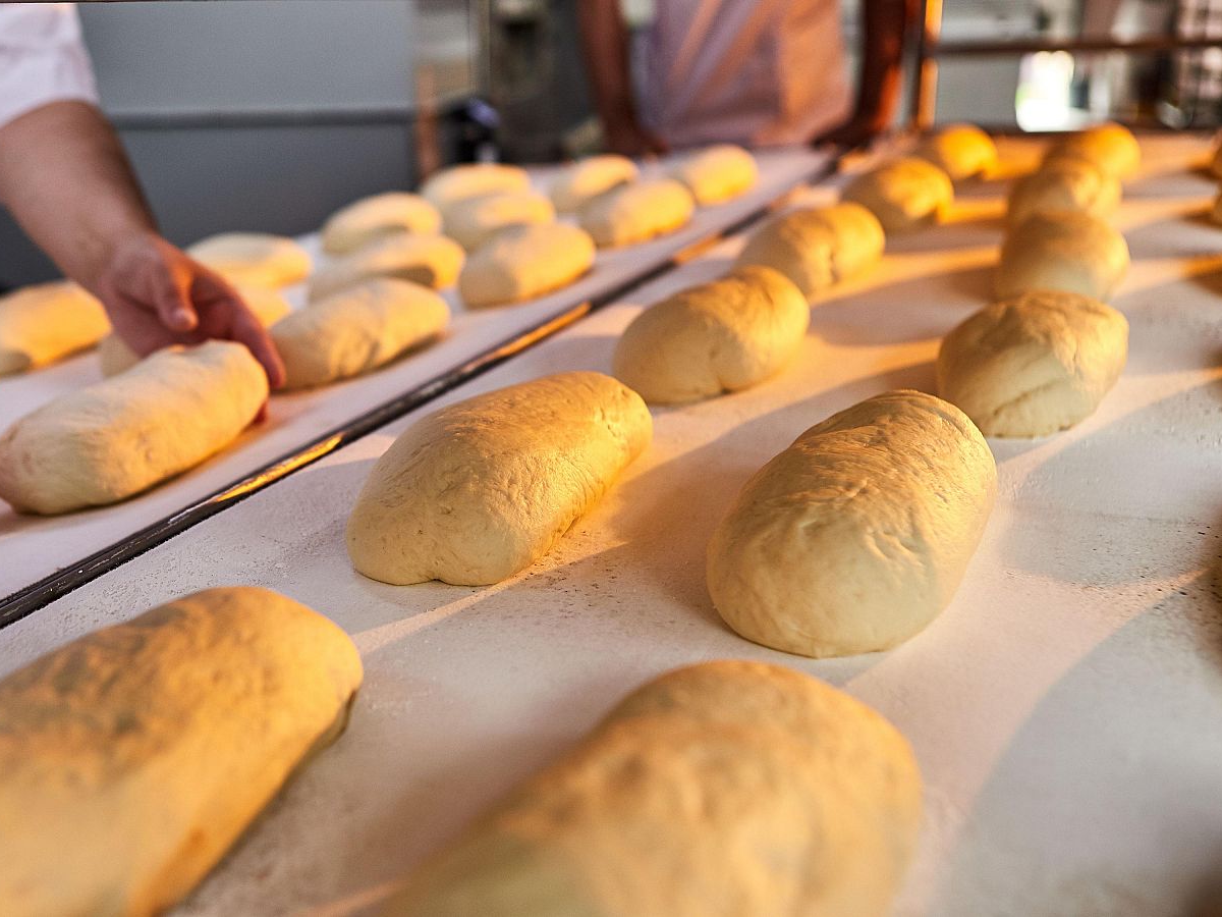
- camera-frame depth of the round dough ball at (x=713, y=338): 1028 mm.
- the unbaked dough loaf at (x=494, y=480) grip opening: 108 mm.
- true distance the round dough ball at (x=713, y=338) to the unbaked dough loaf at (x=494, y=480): 304 mm.
